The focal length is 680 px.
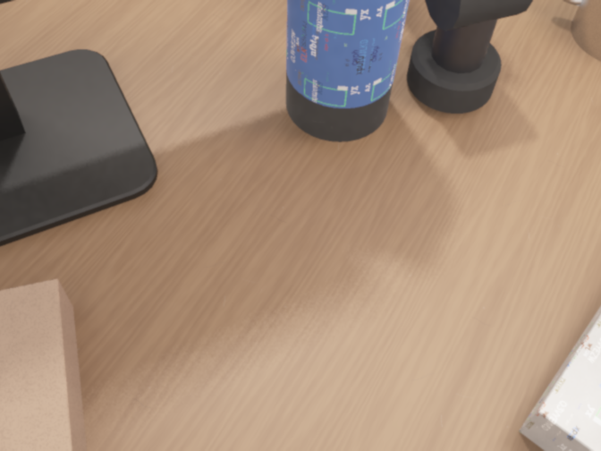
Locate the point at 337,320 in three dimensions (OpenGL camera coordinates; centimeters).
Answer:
(2.6, -6.6, -47.3)

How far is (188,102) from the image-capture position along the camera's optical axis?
22.92 inches

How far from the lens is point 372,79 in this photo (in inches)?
20.11

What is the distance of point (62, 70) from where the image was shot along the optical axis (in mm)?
584

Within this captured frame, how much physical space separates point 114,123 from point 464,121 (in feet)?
0.953

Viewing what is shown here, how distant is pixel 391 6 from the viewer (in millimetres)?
460

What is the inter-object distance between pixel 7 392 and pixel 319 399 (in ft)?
0.612

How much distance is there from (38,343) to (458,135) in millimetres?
360

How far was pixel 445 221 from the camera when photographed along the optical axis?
0.522 meters

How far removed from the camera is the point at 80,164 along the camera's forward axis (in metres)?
0.529

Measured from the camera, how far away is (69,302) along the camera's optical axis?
0.462 m

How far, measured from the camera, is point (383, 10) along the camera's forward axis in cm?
45.8

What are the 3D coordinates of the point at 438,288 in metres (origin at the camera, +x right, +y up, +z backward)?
(0.099, -0.045, -0.489)

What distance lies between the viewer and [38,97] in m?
0.566

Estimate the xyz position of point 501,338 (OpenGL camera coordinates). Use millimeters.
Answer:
(139, -78, -469)
